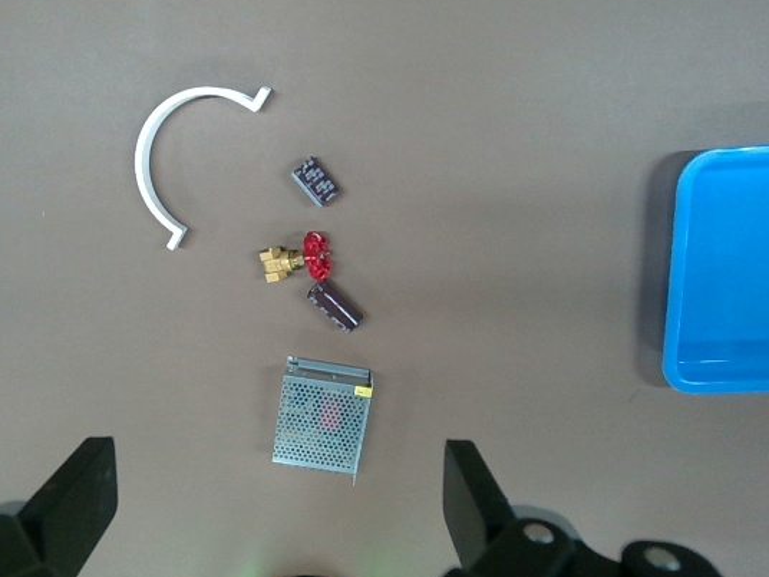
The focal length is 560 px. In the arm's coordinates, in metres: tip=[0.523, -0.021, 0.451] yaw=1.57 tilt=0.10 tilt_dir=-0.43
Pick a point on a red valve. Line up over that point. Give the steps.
Red valve: pixel (317, 257)
Where the gripper would land: (322, 244)
Gap right in the image ~ -0.005 m
Gap up in the image ~ -0.011 m
Image right, in the arm's axes = (cos(yaw), sin(yaw)) = (cos(1.57), sin(1.57)) = (0.001, 1.000)
Image up, in the arm's axes = (-sin(yaw), cos(yaw)) = (-1.000, 0.001)
Move = gap right * image right + gap up * image up = -0.005 * (0.001, 1.000) + (-0.011) * (-1.000, 0.001) = (0.011, -0.005) m
New position = tip + move = (0.523, -0.021) + (0.011, -0.005) = (0.534, -0.026) m
Distance to move = sqrt(0.011**2 + (-0.005)**2) = 0.012 m
Lined up before the move (within 0.02 m)? 0.012 < 0.02, so yes
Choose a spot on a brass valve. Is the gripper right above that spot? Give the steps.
Brass valve: pixel (279, 261)
Where the gripper would land: (322, 244)
Gap right in the image ~ -0.047 m
Gap up in the image ~ -0.019 m
Image right, in the arm's axes = (cos(yaw), sin(yaw)) = (cos(1.57), sin(1.57)) = (0.001, 1.000)
Image up, in the arm's axes = (-sin(yaw), cos(yaw)) = (-1.000, 0.001)
Move = gap right * image right + gap up * image up = -0.047 * (0.001, 1.000) + (-0.019) * (-1.000, 0.001) = (0.019, -0.047) m
New position = tip + move = (0.523, -0.021) + (0.019, -0.047) = (0.542, -0.068) m
Distance to move = sqrt(0.019**2 + (-0.047)**2) = 0.051 m
Lined up (within 0.02 m)? 0.051 >= 0.02, so no
